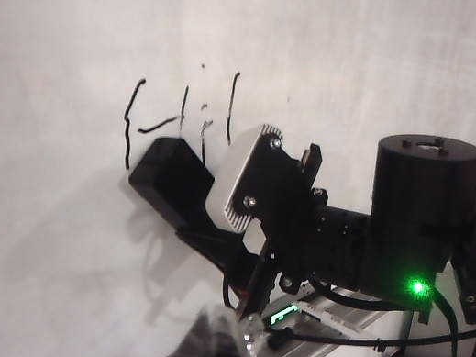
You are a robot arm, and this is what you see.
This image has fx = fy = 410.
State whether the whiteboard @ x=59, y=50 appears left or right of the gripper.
Going by the photo, left.
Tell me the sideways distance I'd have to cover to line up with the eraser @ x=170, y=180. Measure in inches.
2.2 in left or so.
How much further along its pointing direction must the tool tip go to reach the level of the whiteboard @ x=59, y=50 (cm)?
Roughly 21.2 cm.
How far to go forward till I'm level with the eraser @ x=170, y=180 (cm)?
I'd say 21.5 cm.
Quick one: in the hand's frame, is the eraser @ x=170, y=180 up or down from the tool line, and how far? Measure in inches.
Move the gripper 3.6 in down.
